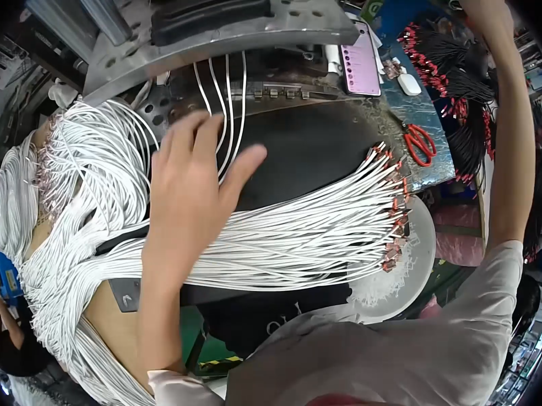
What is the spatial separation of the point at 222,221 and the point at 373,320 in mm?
805

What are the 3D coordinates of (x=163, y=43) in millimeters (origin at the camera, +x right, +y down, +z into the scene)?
(-92, -142, 123)

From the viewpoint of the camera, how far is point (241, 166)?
190mm

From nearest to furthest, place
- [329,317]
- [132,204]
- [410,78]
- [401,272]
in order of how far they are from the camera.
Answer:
[132,204]
[410,78]
[329,317]
[401,272]

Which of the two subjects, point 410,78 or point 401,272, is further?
point 401,272

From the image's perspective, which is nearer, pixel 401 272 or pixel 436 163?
pixel 436 163

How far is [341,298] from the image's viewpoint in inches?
19.81

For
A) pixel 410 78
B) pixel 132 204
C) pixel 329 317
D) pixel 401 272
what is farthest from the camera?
pixel 401 272

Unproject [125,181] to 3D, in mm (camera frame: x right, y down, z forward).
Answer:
(-176, -28, 208)

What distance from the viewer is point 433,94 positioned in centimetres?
41.5

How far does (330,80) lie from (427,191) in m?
1.12

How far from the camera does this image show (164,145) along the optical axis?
7.32 inches

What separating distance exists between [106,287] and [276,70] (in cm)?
48.0

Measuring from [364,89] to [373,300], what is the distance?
0.80 meters

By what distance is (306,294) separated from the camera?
550 millimetres

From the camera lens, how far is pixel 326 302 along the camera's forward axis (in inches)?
19.55

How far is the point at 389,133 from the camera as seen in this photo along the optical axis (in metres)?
0.31

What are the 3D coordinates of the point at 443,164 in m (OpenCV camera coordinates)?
(0.367, -0.086, 0.325)

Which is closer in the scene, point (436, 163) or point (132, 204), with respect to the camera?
point (132, 204)

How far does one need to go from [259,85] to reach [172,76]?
14.9 centimetres

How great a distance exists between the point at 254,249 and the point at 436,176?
379mm

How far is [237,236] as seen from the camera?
0.27 m

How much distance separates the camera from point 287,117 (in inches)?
12.11
